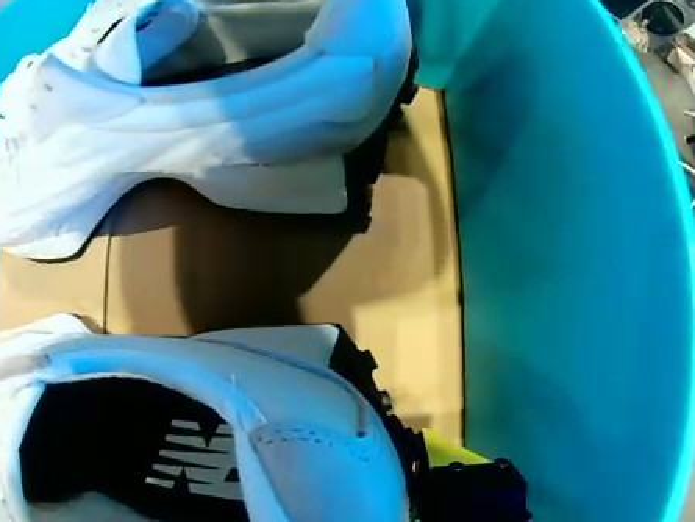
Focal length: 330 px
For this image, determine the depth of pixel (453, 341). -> The depth is 172 millimeters.
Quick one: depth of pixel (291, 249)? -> I'd estimate 174 millimeters.
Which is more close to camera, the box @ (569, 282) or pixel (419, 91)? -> The box @ (569, 282) is nearer the lens.
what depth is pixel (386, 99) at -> About 117 millimeters from the camera.
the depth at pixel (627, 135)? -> Approximately 65 millimeters.
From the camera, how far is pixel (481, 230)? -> It's about 157 millimeters away.
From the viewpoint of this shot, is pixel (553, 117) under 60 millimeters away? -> no
